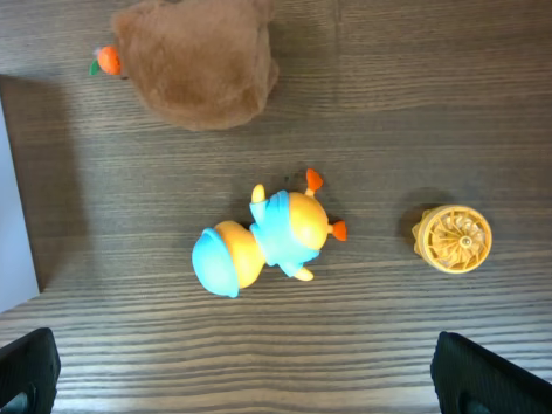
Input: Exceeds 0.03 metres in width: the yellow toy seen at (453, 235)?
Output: yes
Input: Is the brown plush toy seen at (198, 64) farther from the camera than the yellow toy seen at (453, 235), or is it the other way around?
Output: the yellow toy
